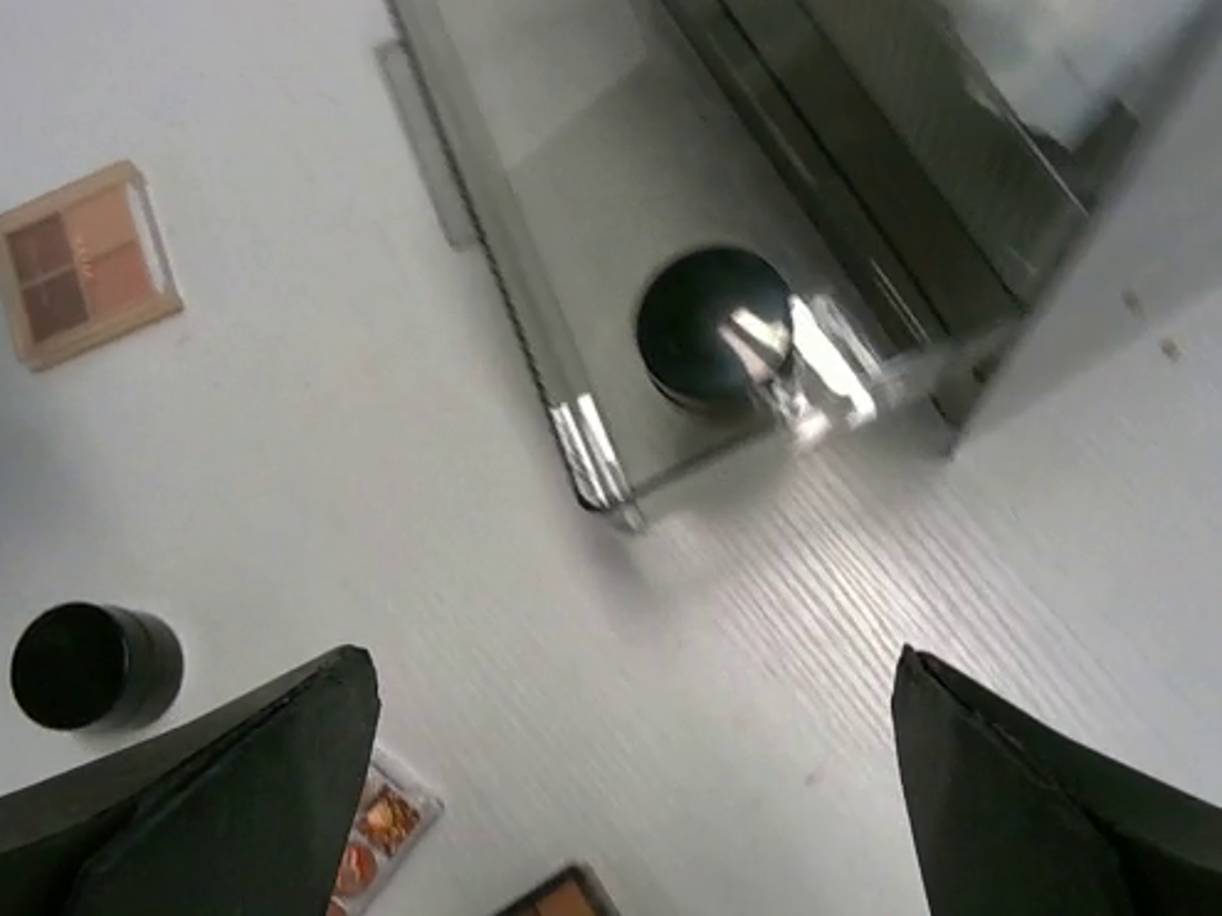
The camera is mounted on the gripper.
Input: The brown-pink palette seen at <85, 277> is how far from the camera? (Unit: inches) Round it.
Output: ~15 inches
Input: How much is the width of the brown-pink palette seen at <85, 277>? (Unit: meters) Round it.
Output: ~0.07 meters
